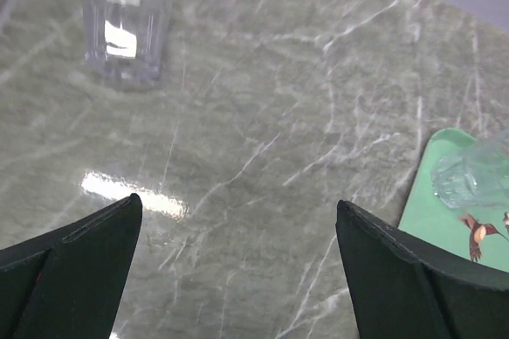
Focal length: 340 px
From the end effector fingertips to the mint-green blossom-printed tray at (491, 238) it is 41 cm.
